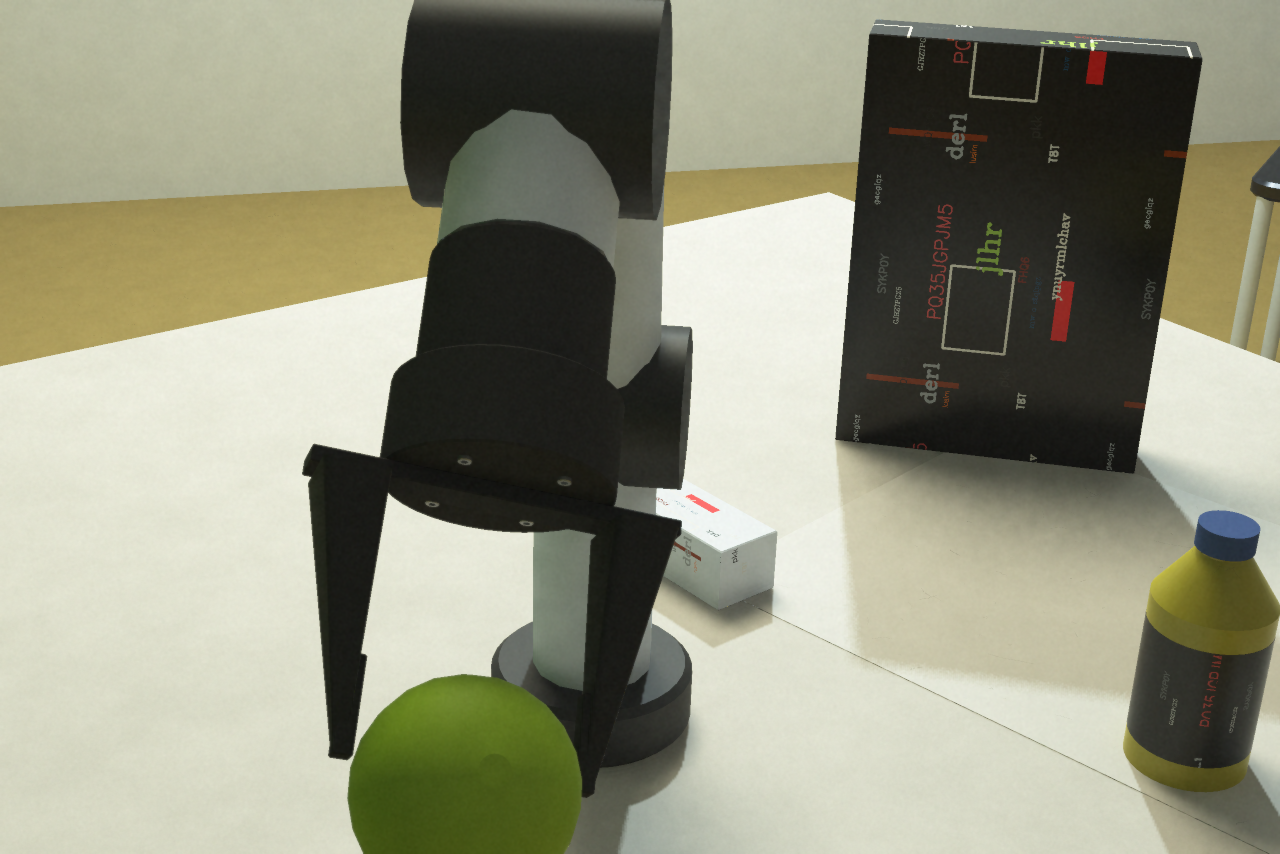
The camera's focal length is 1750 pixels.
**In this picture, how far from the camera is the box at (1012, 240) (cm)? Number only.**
119.3

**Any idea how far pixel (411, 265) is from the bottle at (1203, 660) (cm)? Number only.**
294.4

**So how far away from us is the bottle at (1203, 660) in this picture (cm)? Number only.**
87.3

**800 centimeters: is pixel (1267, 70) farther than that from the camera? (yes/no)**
no

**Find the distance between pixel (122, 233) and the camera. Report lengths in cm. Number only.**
381.1

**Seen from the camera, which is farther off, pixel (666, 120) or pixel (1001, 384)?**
pixel (1001, 384)

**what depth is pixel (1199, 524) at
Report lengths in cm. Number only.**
87.4

